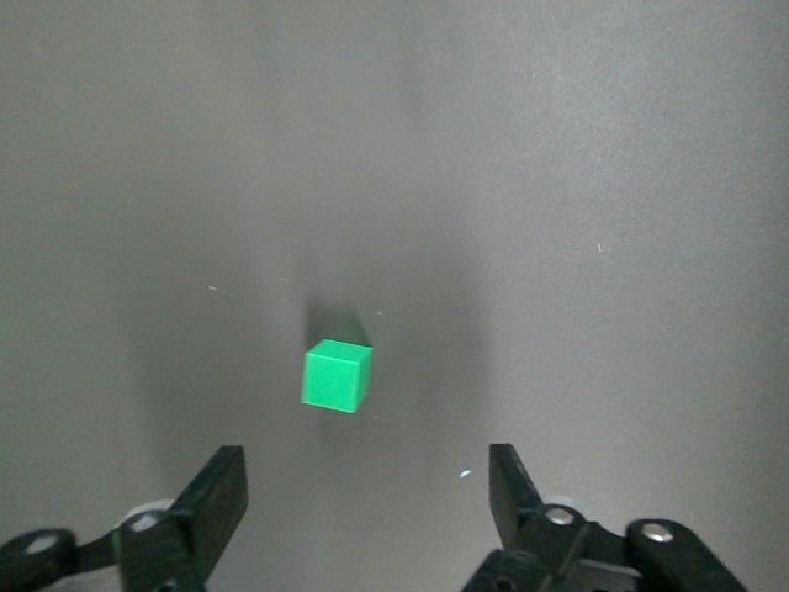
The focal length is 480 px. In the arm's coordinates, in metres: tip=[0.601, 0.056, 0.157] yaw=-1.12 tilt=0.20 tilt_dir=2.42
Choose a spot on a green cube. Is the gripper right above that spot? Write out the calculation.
Green cube: pixel (335, 364)
Spot straight below the gripper: (428, 352)
Error right in the picture ≈ -0.055 m
Error up in the picture ≈ 0.000 m
Picture right, in the arm's axes = (cos(yaw), sin(yaw)) = (cos(-1.12), sin(-1.12)) = (0.436, -0.900)
Picture up, in the arm's axes = (-sin(yaw), cos(yaw)) = (0.900, 0.436)
Move = error right * picture right + error up * picture up = -0.055 * (0.436, -0.900) + 0.000 * (0.900, 0.436) = (-0.024, 0.050) m
Target = tip + move = (0.601, 0.056) + (-0.024, 0.050) = (0.577, 0.106) m
Length of the move = sqrt((-0.024)^2 + 0.050^2) = 0.055 m
Lined up (within 0.02 m)? 0.055 >= 0.02, so no
